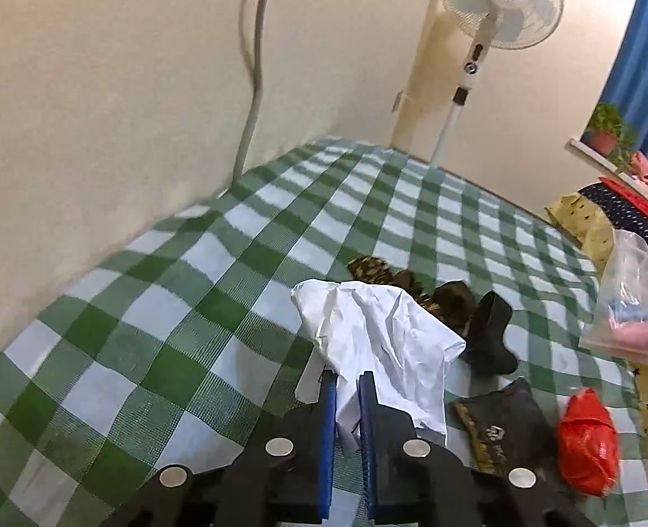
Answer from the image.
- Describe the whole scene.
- Black gripper jaws reach toward a crumpled white sheet on a green and white checked cloth, with dark crumpled items, a dark packet and a red bundle nearby. A white fan stands at the back near pale walls, and a potted plant and a blue curtain are at the right. A clear plastic bag and some colorful fabrics lie along the right edge.
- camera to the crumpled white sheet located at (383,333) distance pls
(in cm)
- 13.8 centimetres
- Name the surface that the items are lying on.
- A green and white checked cloth
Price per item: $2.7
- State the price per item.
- $2.7
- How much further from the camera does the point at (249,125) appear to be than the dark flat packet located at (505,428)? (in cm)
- 15.2 centimetres
